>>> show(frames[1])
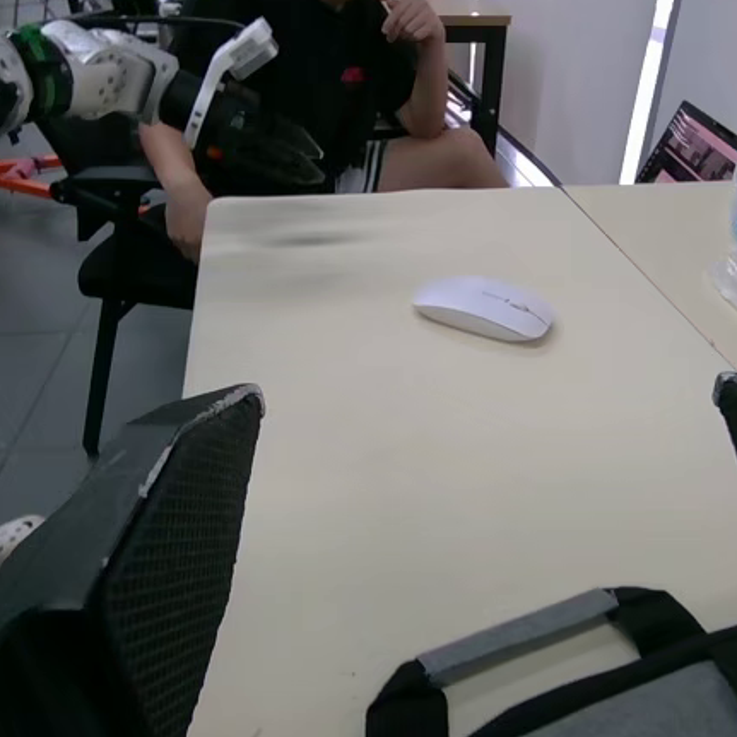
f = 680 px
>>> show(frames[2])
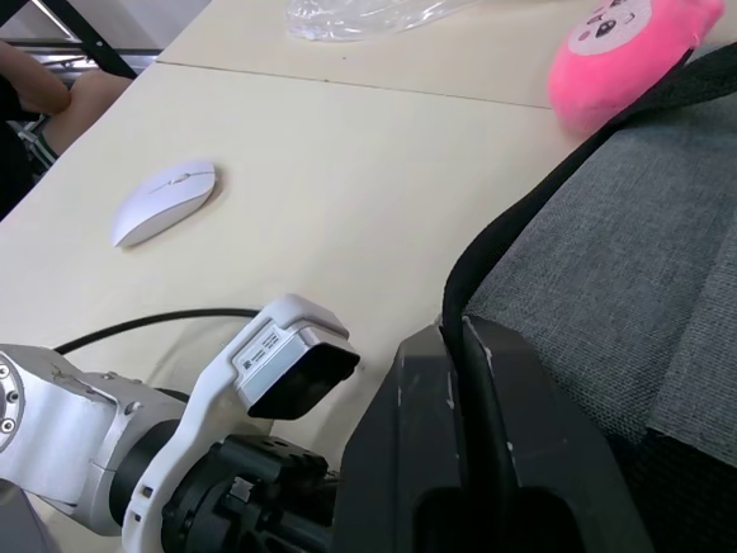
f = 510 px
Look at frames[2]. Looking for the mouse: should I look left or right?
left
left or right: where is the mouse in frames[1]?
right
